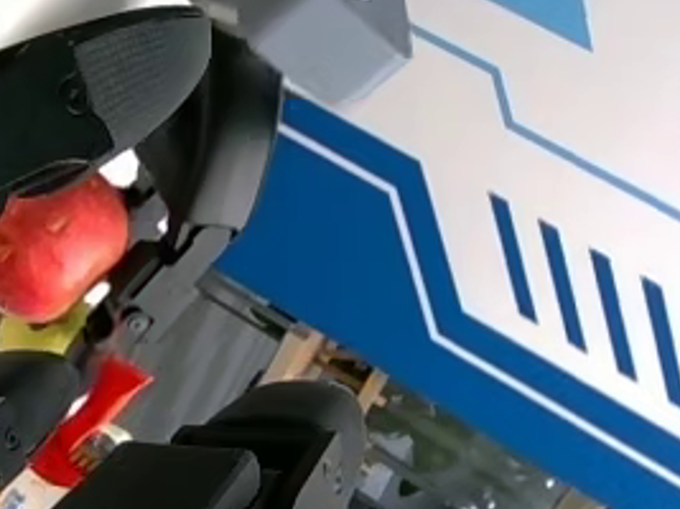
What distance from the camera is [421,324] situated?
1.129 metres

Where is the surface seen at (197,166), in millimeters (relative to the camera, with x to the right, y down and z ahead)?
(-62, -38, 437)

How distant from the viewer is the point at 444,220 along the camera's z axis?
1077 mm

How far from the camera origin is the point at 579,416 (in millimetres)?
1068

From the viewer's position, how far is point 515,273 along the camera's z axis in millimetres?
1047

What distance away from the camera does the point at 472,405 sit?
113.2 cm

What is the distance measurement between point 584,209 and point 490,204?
9.5 centimetres

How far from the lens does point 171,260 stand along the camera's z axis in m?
0.450

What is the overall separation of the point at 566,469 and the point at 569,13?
1.554ft

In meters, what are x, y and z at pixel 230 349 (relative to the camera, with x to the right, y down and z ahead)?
(-0.360, 0.313, 3.276)

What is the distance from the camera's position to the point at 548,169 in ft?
3.242

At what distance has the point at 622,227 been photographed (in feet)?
3.187

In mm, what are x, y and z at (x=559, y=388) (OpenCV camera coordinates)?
(219, 138, 1067)

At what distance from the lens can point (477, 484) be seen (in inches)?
67.85
